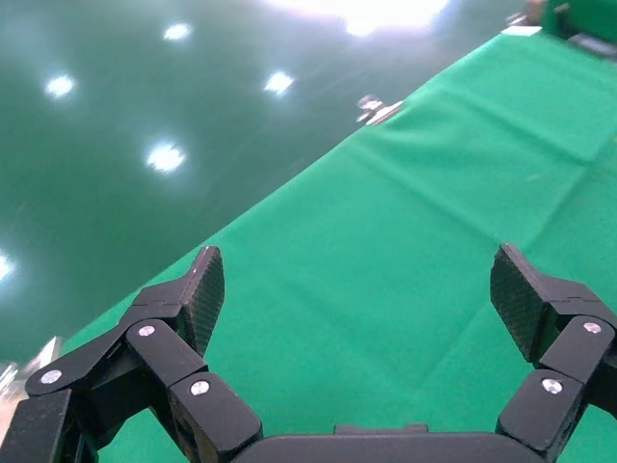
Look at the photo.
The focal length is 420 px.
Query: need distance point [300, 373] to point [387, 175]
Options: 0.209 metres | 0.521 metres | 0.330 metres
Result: 0.330 metres
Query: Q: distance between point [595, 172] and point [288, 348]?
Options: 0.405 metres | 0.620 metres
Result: 0.620 metres
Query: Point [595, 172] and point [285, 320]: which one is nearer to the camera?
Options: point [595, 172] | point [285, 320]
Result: point [285, 320]
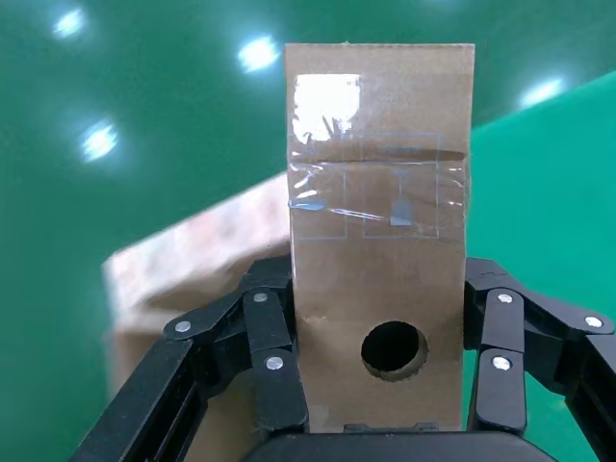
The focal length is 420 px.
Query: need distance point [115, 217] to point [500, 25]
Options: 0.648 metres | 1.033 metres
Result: 0.648 metres
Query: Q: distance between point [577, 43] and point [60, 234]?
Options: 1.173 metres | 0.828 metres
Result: 0.828 metres
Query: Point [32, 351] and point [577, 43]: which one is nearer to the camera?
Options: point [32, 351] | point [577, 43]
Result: point [577, 43]
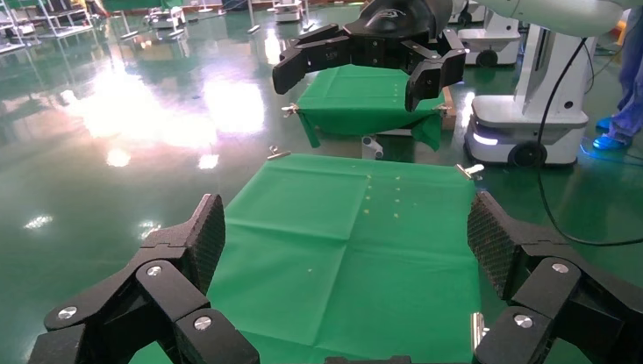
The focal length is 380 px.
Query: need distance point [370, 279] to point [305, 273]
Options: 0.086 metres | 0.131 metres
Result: 0.131 metres
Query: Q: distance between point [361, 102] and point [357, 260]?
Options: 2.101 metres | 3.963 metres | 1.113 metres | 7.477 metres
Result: 1.113 metres
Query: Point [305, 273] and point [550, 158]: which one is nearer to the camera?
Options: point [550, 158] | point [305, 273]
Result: point [305, 273]
